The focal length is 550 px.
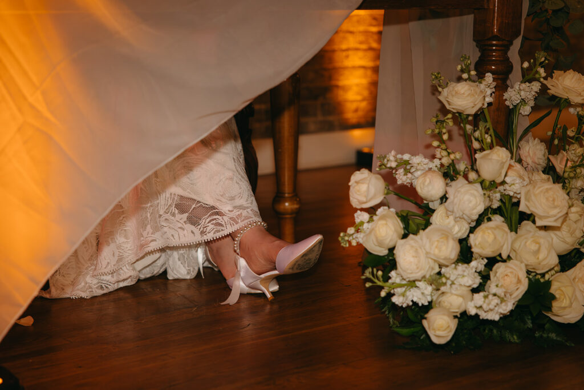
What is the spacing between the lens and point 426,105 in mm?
1295

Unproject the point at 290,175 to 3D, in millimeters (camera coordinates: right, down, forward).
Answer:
(-3, -44, 1209)

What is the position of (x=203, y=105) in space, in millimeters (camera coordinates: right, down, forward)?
(-132, -132, 824)

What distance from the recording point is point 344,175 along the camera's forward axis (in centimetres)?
263

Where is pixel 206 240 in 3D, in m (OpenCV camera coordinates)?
(-0.17, 0.09, 1.09)

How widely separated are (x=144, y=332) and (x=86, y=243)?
0.96 feet

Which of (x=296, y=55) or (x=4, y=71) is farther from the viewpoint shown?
(x=296, y=55)

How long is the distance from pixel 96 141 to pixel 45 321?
0.46 metres

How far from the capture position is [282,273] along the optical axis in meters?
1.02

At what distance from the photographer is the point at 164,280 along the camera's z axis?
4.09 feet

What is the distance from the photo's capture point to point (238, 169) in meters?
1.12

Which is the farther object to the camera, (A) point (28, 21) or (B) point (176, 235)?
(B) point (176, 235)

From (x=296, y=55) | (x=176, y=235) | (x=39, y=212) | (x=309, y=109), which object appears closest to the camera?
(x=39, y=212)

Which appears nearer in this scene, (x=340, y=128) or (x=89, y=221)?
(x=89, y=221)

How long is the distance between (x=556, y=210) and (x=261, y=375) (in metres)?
0.52

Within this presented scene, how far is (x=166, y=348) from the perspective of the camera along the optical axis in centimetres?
91

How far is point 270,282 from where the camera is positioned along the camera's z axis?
43.8 inches

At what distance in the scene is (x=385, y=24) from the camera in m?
1.28

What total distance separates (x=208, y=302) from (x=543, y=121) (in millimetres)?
2703

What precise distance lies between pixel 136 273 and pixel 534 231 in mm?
787

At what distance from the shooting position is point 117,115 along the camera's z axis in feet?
2.53

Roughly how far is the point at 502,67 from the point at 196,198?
66 centimetres

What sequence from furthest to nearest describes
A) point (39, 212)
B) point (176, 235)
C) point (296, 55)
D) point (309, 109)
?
1. point (309, 109)
2. point (176, 235)
3. point (296, 55)
4. point (39, 212)
